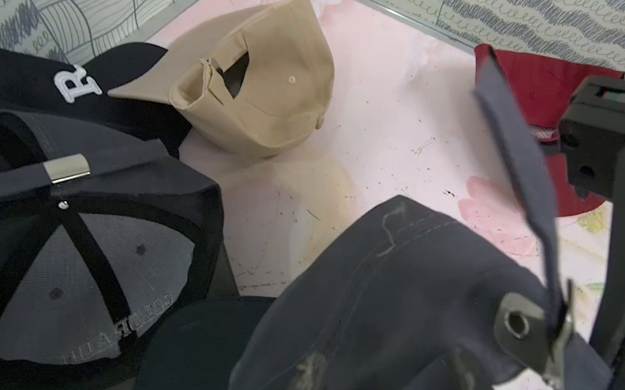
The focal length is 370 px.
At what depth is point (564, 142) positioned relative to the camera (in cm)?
13.8

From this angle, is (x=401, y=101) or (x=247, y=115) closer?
(x=247, y=115)

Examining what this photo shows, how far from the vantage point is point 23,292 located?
35.3 cm

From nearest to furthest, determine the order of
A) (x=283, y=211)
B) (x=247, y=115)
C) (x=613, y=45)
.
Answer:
(x=283, y=211)
(x=247, y=115)
(x=613, y=45)

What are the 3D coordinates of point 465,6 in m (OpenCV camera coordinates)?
(0.261, -0.304, 0.581)

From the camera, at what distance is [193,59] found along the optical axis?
424mm

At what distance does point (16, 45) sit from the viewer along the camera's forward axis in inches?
17.37

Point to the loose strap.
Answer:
(520, 158)

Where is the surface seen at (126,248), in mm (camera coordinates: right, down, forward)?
(-163, 43, 388)

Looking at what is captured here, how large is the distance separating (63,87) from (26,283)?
0.178 metres

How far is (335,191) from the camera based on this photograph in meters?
0.426

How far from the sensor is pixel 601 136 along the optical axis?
0.120 metres

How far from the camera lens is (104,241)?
38.6 cm

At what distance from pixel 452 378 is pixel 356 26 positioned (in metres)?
0.552

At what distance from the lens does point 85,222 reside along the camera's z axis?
1.249 feet

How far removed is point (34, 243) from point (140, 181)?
0.132 m

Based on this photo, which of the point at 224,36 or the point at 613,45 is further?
the point at 613,45
